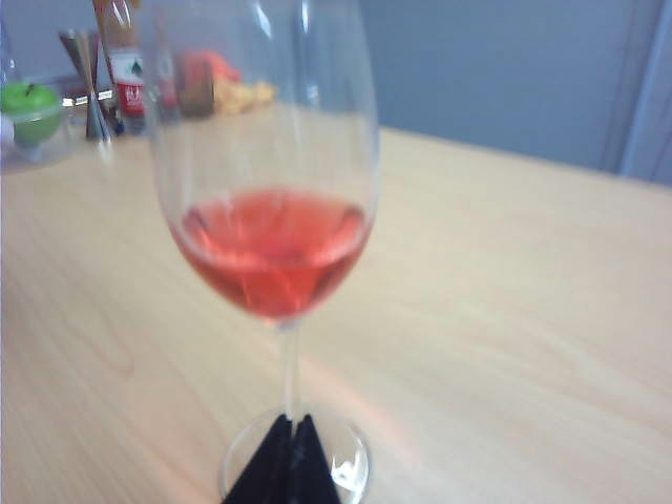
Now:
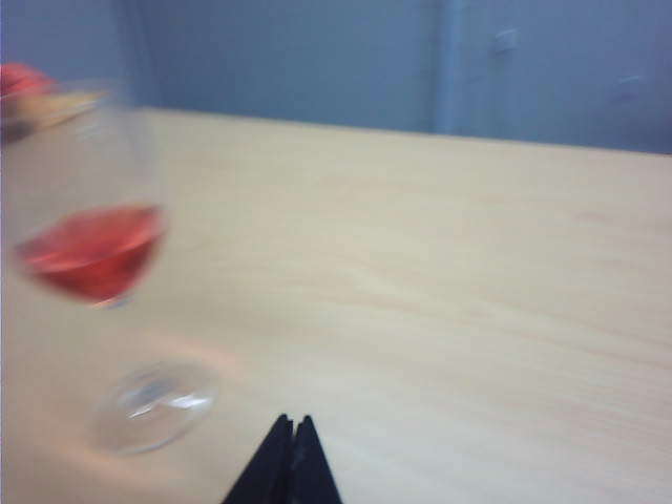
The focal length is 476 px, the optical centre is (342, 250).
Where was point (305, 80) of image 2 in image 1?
[476, 113]
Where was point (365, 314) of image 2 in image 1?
[587, 414]
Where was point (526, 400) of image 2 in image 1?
out of view
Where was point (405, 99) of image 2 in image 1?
[588, 147]
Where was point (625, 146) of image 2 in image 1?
out of view
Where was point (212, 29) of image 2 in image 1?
[392, 53]
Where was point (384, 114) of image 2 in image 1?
[558, 161]
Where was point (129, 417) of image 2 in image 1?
hidden
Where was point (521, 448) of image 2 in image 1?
out of view
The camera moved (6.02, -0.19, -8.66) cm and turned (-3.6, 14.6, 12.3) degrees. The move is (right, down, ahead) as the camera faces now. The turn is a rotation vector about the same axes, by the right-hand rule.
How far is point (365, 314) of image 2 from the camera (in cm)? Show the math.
Match in image 1: (587, 414)
Lens distortion: small
Corrected for the turn = (587, 414) rotated by (3.6, -14.6, -12.3) degrees = (469, 330)
Shift in x = 469 − 365 = 104 px
Pixels from centre = 469 − 342 = 127 px
Depth = (focal length × move right − pixels from centre × move ahead) / shift = (476 × 6.02 − 127 × (-8.66)) / 104 = (2865.52 − (-1099.82)) / 104 = 3965.34 / 104 = 38.1 cm
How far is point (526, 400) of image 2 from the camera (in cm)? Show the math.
Match in image 1: out of view, so can't triangulate
Estimated depth ≈ 30.5 cm
